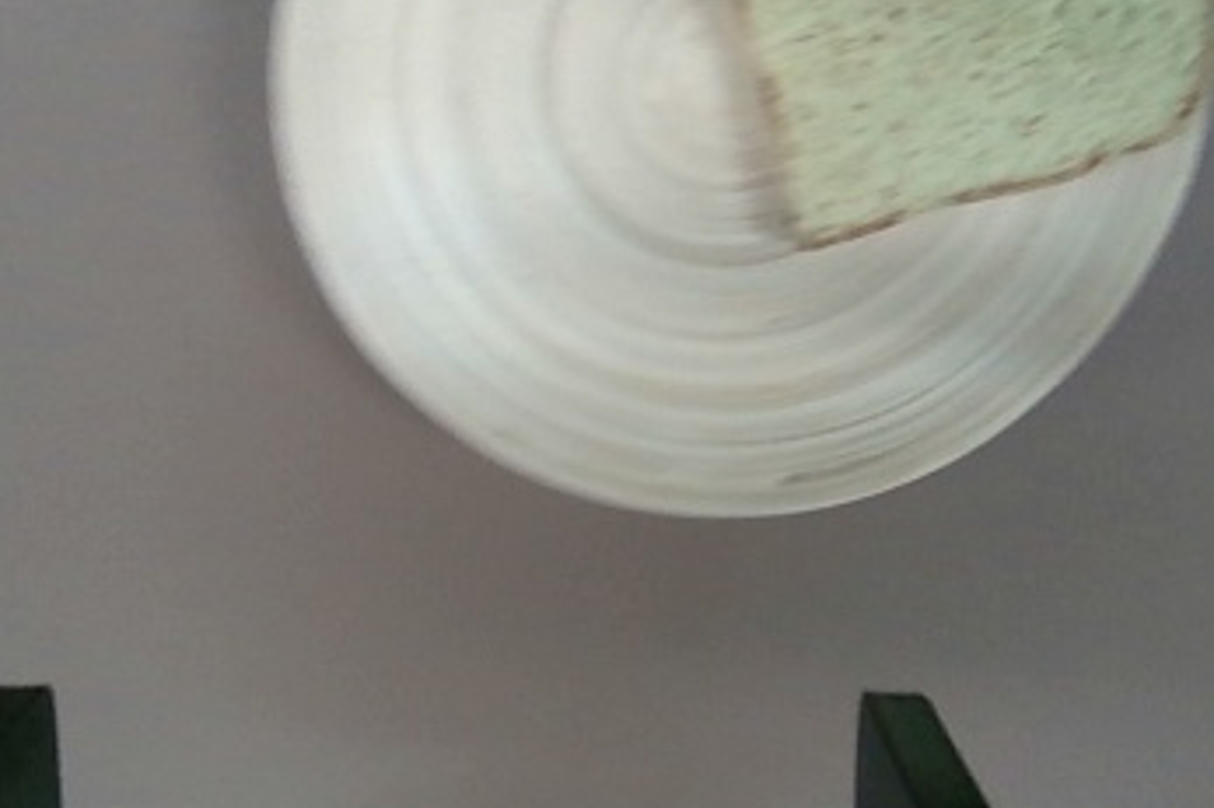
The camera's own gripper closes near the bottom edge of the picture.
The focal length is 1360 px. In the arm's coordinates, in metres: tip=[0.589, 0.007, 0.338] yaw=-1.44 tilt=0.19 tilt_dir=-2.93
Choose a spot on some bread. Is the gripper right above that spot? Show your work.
Bread: pixel (988, 26)
Going straight down, the gripper lands at: (498, 191)
Offset right in the picture ~ 0.158 m
Offset up in the picture ~ 0.057 m
Picture right, in the arm's axes = (cos(yaw), sin(yaw)) = (cos(-1.44), sin(-1.44)) = (0.130, -0.991)
Picture up, in the arm's axes = (-sin(yaw), cos(yaw)) = (0.991, 0.130)
Move = offset right * picture right + offset up * picture up = 0.158 * (0.130, -0.991) + 0.057 * (0.991, 0.130) = (0.077, -0.149) m
Goal = tip + move = (0.589, 0.007) + (0.077, -0.149) = (0.666, -0.142) m
Distance to move = sqrt(0.077**2 + (-0.149)**2) = 0.168 m
Lined up (within 0.02 m)? 0.168 >= 0.02, so no
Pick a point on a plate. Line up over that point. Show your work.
Plate: pixel (519, 148)
Going straight down, the gripper lands at: (498, 191)
Offset right in the picture ~ 0.008 m
Offset up in the picture ~ 0.014 m
Picture right, in the arm's axes = (cos(yaw), sin(yaw)) = (cos(-1.44), sin(-1.44)) = (0.130, -0.991)
Picture up, in the arm's axes = (-sin(yaw), cos(yaw)) = (0.991, 0.130)
Move = offset right * picture right + offset up * picture up = 0.008 * (0.130, -0.991) + 0.014 * (0.991, 0.130) = (0.015, -0.006) m
Goal = tip + move = (0.589, 0.007) + (0.015, -0.006) = (0.604, 0.001) m
Distance to move = sqrt(0.015**2 + (-0.006)**2) = 0.016 m
Lined up already (within 0.02 m)? 0.016 < 0.02, so yes
